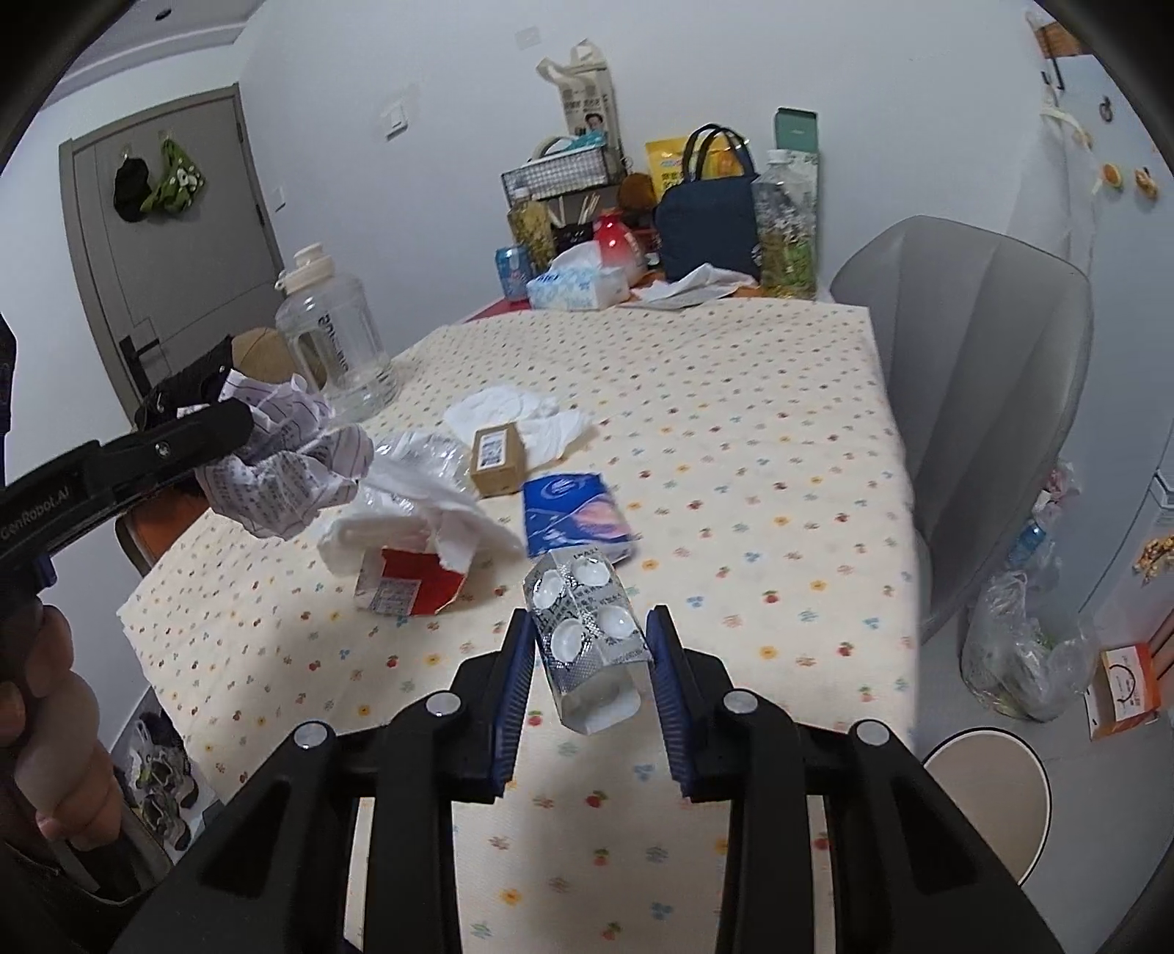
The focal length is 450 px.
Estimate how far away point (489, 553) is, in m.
0.269
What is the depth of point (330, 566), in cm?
26.5
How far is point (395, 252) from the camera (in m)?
1.198
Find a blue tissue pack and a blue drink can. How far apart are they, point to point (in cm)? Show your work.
Blue tissue pack: at (569, 508), depth ≈ 25.2 cm
Blue drink can: at (515, 269), depth ≈ 76.4 cm
Difference across the image ≈ 46.1 cm
Depth difference = 76.4 − 25.2 = 51.2 cm
Straight-line distance = √(difference across the image² + depth difference²) = √(46.1² + 51.2²) = 68.9 cm
